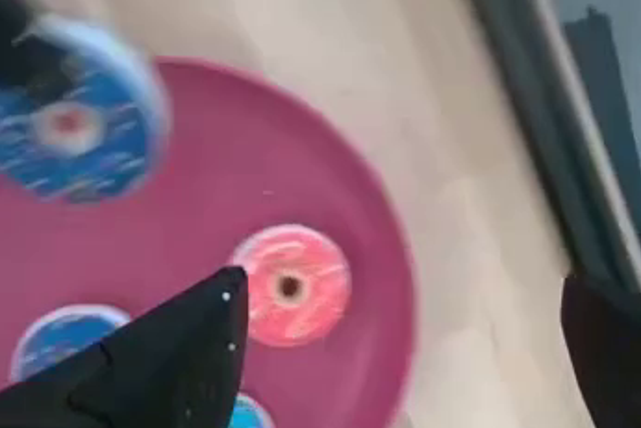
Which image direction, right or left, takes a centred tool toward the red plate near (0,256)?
Left.
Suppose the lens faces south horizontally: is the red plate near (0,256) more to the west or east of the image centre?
East.
